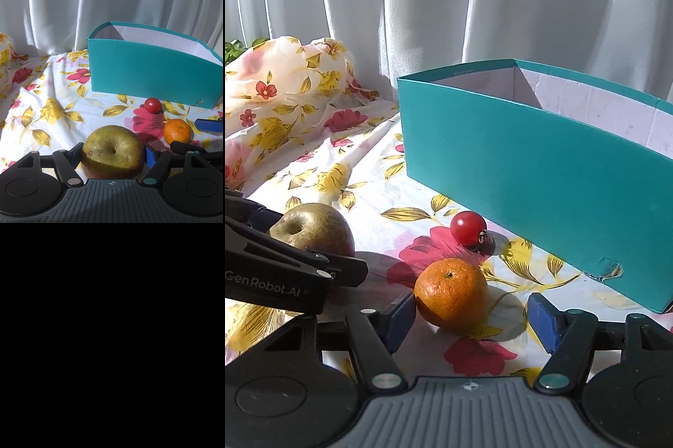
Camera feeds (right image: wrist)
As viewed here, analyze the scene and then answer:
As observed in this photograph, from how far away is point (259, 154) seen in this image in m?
0.373

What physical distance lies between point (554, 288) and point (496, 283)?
0.042 metres

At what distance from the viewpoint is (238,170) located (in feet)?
1.100

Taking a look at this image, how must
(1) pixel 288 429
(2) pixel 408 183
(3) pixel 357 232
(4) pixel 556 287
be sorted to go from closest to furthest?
(1) pixel 288 429 → (4) pixel 556 287 → (3) pixel 357 232 → (2) pixel 408 183

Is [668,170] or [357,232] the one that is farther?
[357,232]

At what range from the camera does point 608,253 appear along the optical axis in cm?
17.2

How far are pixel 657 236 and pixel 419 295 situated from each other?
0.482 ft

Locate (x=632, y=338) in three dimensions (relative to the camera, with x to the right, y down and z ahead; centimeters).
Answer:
(5.4, 3.4, 6.6)

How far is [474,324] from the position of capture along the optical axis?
0.160 meters

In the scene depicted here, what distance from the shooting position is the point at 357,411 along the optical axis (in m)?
0.046

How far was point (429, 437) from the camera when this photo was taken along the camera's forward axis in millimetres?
40

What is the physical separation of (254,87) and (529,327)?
1.619 feet

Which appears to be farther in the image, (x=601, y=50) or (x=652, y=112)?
(x=601, y=50)

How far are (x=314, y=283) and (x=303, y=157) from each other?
34.0 centimetres

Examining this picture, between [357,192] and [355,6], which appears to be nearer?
[357,192]

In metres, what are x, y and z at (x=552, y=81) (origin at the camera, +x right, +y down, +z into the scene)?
(0.135, -0.191, 0.328)

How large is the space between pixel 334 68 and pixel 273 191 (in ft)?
0.930

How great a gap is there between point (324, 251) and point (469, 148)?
0.133m

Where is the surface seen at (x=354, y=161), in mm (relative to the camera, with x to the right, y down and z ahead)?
(-121, -79, 342)

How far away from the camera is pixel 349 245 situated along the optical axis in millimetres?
178

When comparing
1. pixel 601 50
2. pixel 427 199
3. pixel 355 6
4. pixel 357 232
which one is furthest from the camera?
pixel 355 6

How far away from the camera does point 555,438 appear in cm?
3.8

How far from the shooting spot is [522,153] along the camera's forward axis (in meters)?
0.184
